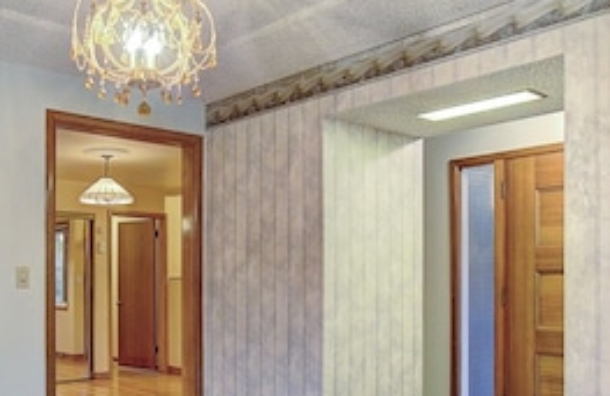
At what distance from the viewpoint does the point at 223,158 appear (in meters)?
4.26

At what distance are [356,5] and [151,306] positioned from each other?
244 inches

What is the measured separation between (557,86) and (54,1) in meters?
2.25

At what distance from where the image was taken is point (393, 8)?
2997 mm

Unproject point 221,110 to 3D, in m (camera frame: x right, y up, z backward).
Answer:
(-0.54, 0.54, -4.29)

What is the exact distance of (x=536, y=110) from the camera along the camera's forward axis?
3.62 metres

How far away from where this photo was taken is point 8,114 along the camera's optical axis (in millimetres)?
3508

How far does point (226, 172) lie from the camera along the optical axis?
4227 millimetres

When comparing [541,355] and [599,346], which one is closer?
[599,346]

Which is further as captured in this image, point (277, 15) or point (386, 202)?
point (386, 202)

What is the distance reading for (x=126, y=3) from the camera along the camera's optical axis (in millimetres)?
1986

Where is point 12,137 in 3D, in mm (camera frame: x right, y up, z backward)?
(-1551, 307, -3509)

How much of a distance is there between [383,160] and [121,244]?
5.68 metres

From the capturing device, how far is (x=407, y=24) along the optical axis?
316cm

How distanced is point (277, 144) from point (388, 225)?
0.81 metres

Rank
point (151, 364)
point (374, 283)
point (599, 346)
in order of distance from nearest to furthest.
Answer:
1. point (599, 346)
2. point (374, 283)
3. point (151, 364)

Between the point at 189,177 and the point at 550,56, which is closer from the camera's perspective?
the point at 550,56

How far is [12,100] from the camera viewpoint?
3.53m

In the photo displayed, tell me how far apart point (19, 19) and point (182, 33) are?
4.55 ft

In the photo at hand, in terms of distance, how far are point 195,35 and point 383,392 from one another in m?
2.48

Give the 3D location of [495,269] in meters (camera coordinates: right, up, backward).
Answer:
(1.37, -0.54, -4.91)

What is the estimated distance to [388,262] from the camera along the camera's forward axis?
13.0ft

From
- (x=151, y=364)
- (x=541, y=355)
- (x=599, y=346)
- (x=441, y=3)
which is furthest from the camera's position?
(x=151, y=364)
